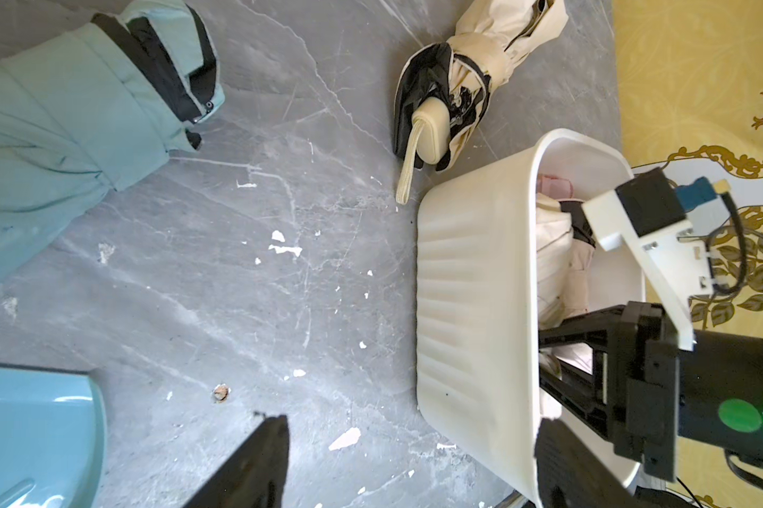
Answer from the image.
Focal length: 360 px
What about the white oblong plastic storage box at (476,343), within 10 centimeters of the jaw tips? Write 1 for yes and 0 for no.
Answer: 0
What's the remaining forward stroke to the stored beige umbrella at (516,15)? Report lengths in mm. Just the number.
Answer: 309
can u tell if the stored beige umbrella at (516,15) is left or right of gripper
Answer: right
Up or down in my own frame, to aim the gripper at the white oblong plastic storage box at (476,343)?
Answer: down
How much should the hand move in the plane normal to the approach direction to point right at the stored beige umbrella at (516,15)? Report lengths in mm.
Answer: right 99, up 110
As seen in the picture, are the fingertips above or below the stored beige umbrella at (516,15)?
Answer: below
